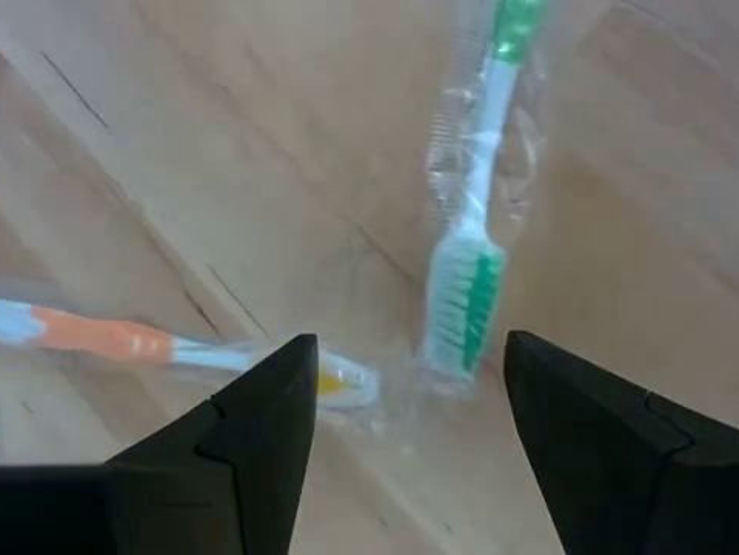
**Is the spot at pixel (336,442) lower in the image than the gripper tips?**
Yes.

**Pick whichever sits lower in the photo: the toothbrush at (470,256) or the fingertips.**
In the photo, the fingertips appear lower than the toothbrush at (470,256).

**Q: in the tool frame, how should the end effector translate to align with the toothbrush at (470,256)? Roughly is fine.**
Move the gripper 1 cm right and 2 cm up.

